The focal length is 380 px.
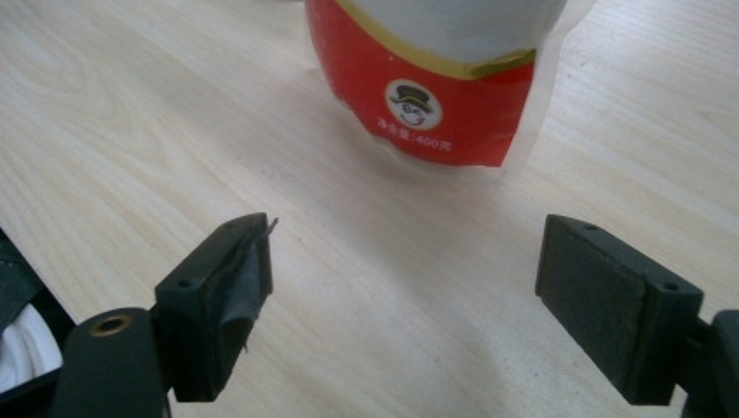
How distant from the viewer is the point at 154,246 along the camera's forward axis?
152 mm

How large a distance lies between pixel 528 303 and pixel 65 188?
0.660 feet

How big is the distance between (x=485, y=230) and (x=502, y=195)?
0.065 feet

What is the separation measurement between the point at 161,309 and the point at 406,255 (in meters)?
0.10

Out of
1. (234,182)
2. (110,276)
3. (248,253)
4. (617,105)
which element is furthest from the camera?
(617,105)

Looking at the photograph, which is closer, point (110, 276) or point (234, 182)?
point (110, 276)

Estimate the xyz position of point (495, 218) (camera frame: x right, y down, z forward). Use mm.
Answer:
(53, 4, 158)

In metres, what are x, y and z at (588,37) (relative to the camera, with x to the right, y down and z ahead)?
(0.130, -0.102, 0.223)

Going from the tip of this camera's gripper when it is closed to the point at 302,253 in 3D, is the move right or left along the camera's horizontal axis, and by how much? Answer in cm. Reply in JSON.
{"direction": "left", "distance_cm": 3.5}

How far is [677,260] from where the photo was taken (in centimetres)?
14.8

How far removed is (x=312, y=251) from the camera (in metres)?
0.15

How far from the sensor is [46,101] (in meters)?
0.20

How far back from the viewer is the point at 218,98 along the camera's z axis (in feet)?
0.65

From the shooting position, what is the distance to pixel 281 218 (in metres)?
0.16

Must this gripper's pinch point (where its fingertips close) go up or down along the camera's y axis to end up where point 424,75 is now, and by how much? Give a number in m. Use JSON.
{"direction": "up", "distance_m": 0.048}

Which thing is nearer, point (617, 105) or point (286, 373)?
point (286, 373)

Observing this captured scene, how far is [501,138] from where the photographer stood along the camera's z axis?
13.4cm

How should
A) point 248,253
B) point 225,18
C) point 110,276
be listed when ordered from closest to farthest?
point 248,253, point 110,276, point 225,18

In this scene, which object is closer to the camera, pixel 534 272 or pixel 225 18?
pixel 534 272

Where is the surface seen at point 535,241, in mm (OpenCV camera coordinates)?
(68, 13, 153)

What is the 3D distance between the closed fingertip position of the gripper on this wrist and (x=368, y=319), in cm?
4.2

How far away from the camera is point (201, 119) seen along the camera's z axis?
189 mm

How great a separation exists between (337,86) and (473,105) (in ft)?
0.21

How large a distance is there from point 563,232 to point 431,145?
0.07 m

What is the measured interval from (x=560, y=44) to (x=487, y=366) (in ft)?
0.62

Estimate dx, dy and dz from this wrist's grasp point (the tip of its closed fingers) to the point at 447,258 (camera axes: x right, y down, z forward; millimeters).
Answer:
(22, 13, 37)

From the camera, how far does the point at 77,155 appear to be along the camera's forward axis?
0.583ft
